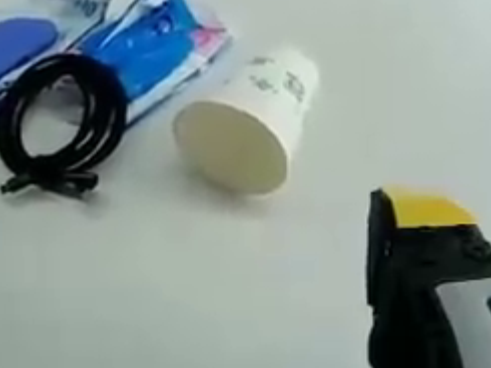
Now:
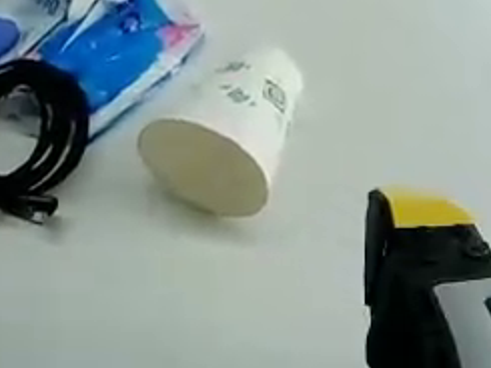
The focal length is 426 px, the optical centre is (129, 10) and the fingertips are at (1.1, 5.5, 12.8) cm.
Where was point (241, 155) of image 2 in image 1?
[267, 134]
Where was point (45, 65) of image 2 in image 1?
[87, 58]
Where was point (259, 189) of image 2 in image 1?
[281, 167]
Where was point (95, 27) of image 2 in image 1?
[131, 27]
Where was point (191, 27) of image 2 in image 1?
[218, 30]
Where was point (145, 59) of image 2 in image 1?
[176, 57]
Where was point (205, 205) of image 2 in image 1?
[230, 183]
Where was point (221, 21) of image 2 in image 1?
[246, 26]
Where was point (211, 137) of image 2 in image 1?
[241, 117]
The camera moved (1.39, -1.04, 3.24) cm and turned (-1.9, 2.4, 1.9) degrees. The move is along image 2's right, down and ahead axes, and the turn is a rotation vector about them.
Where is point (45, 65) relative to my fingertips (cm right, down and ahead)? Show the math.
Match in image 1: (87, 58)
Lens distortion: too large to triangulate
Depth by eye ≈ 29.8 cm
Right of the camera = (x - centre x) × depth / focal length = (45 - 129) × 29.8 / 426 = -5.9 cm
Down from the camera = (y - centre y) × depth / focal length = (65 - 10) × 29.8 / 426 = 3.8 cm
From the fingertips = (right, down, depth) - fingertips = (-5.9, 3.8, 29.8) - (1.1, 5.5, 12.8) = (-7.0, -1.7, 17.0) cm
Between the fingers? no
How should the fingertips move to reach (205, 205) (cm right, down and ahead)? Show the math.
Match in image 1: (230, 183)
Lens distortion: large, but it has little effect on this depth
Corrected for the turn = (230, 183) rotated by (1.9, -2.4, -1.9) degrees = (215, 162)
Disparity in y = 162 - 205 = -43 px
Pixels from centre = 162 - 10 = 152 px
Depth = (focal length × move down - pixels from centre × move ahead) / disparity = (426 × (-1.04) - 152 × 3.24) / (-43) = (-443.04 - 492.48) / (-43) = -935.52 / (-43) = 21.8 cm
Right of the camera ≈ 4.2 cm
Down from the camera ≈ 11.0 cm
From the fingertips = (right, down, depth) - fingertips = (4.2, 11.0, 21.8) - (1.1, 5.5, 12.8) = (3.1, 5.5, 9.0) cm
Between the fingers? no
